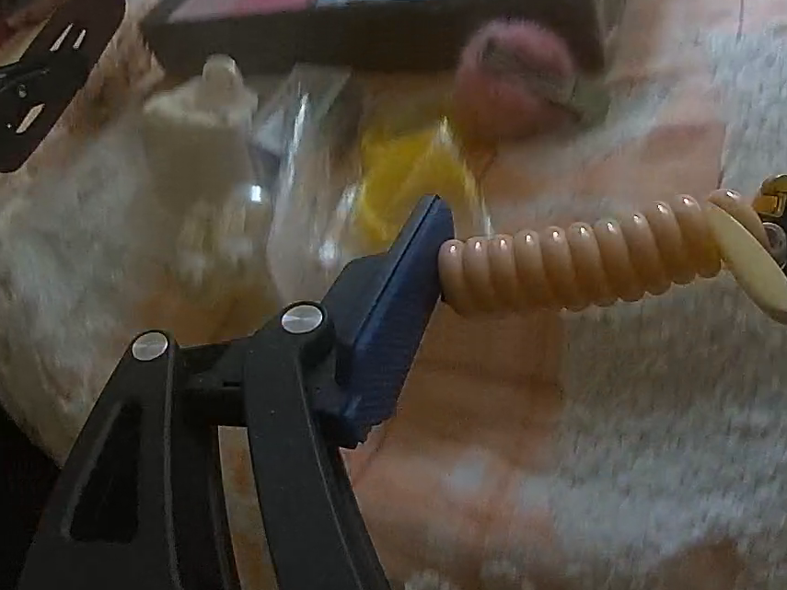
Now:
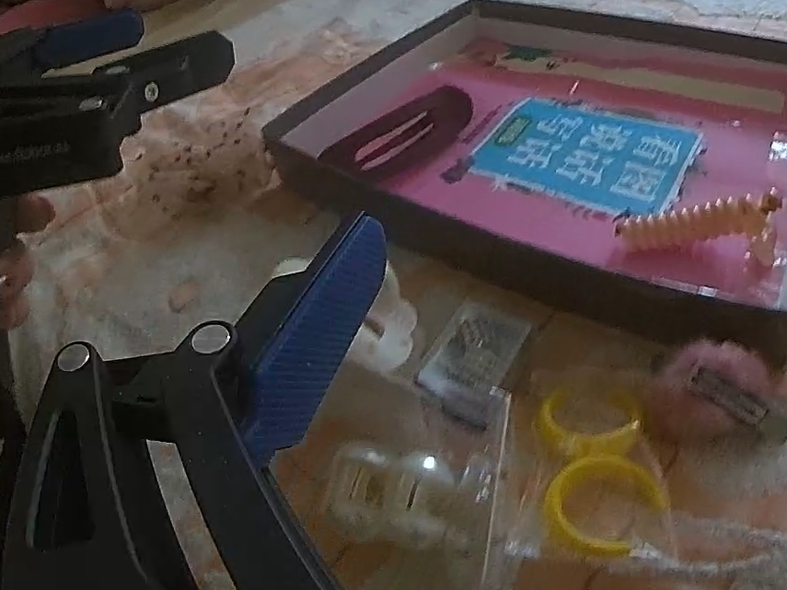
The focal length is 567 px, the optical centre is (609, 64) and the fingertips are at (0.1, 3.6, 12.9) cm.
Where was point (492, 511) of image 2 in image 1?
[282, 203]
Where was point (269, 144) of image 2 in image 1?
[146, 34]
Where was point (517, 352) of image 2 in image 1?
[339, 96]
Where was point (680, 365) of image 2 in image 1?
[474, 49]
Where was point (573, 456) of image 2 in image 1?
[383, 162]
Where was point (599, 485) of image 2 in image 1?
[410, 185]
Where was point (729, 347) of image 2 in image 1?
[520, 24]
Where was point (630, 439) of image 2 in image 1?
[439, 137]
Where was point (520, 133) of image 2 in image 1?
out of view
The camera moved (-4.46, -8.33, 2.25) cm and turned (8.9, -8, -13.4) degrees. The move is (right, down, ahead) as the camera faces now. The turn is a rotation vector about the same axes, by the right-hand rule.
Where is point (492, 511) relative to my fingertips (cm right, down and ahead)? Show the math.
In image 1: (282, 203)
Lens distortion: too large to triangulate
Estimated depth ≈ 12.9 cm
Right of the camera ≈ -3.6 cm
Down from the camera ≈ 13.6 cm
From the fingertips = (right, down, depth) - fingertips = (-3.6, 13.6, 12.9) - (0.1, 3.6, 12.9) = (-3.7, 10.0, 0.0) cm
Between the fingers? no
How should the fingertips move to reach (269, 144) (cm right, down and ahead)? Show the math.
In image 1: (146, 34)
Lens distortion: too large to triangulate
Estimated depth ≈ 28.2 cm
Right of the camera ≈ -19.7 cm
Down from the camera ≈ 4.6 cm
From the fingertips = (right, down, depth) - fingertips = (-19.7, 4.6, 28.2) - (0.1, 3.6, 12.9) = (-19.8, 1.0, 15.3) cm
Between the fingers? no
